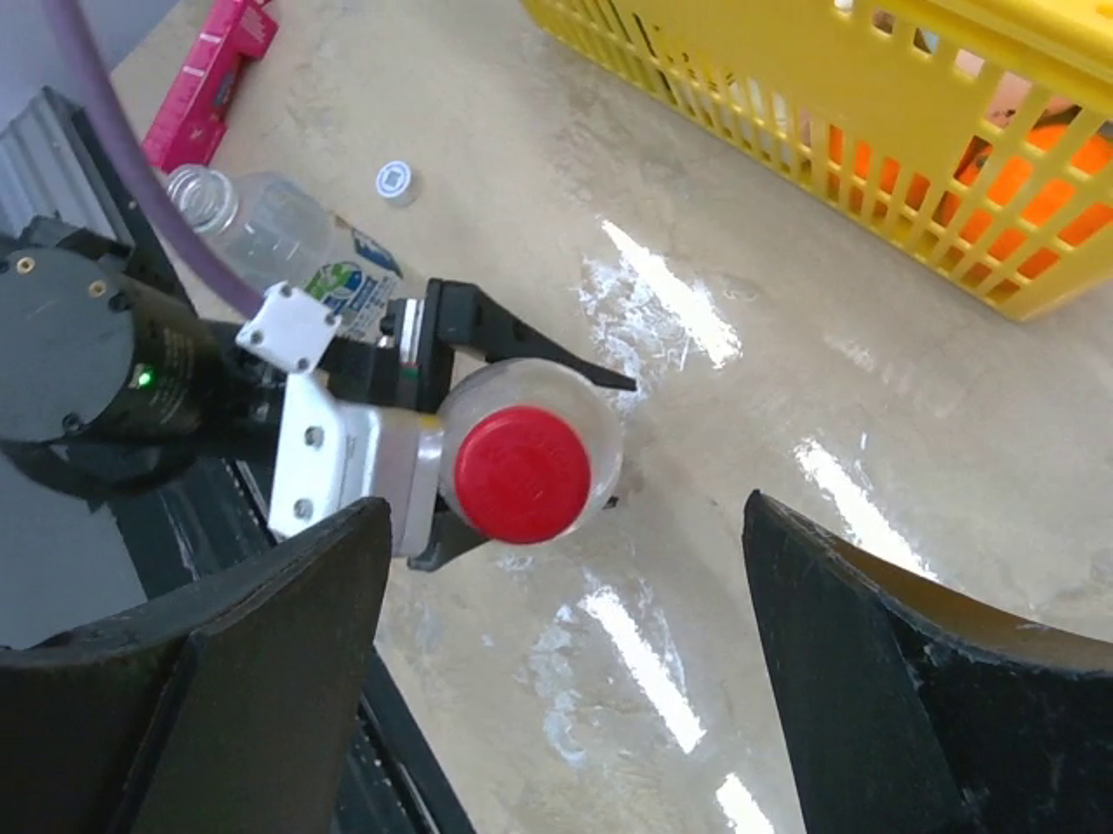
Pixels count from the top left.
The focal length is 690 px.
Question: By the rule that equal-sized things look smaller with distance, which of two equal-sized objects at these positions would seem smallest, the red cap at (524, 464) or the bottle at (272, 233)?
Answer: the bottle

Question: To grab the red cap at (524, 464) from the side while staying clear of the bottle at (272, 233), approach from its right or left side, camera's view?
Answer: right

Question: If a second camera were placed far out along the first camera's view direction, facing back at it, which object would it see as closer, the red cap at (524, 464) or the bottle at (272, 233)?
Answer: the bottle

